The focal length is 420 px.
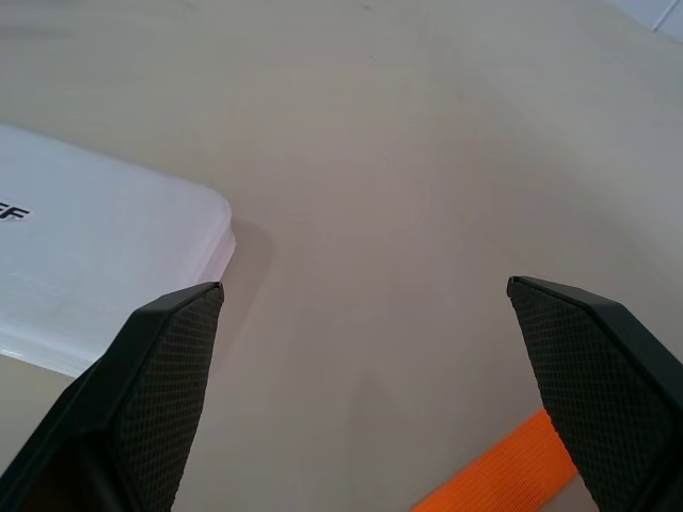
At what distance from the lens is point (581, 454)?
7.3cm

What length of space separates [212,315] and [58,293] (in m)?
0.079

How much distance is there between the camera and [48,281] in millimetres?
141

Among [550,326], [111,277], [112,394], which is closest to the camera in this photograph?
[112,394]

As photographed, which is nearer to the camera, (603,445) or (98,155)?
(603,445)

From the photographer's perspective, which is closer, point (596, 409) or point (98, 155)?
point (596, 409)

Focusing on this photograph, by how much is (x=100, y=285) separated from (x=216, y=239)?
43mm

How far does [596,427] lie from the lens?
0.069 meters

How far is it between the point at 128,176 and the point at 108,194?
1.2 centimetres

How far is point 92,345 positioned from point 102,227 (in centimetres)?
4.7

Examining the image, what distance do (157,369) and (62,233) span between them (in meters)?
0.117

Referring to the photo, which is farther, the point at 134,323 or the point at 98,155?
the point at 98,155

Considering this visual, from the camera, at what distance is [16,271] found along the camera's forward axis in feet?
0.462

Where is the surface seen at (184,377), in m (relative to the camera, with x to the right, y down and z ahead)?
(-0.027, 0.022, 0.076)

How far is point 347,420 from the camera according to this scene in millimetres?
145

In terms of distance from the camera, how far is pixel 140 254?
0.153m

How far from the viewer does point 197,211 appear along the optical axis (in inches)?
6.63

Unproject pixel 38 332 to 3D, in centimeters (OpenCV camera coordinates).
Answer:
(-9.4, 2.4, 13.2)

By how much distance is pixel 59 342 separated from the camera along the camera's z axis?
0.131 meters

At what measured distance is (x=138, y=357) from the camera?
63mm

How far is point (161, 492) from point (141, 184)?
13.5cm

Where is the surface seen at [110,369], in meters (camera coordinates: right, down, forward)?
(-0.033, 0.017, 0.061)

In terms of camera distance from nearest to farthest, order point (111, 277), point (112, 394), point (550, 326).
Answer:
point (112, 394), point (550, 326), point (111, 277)
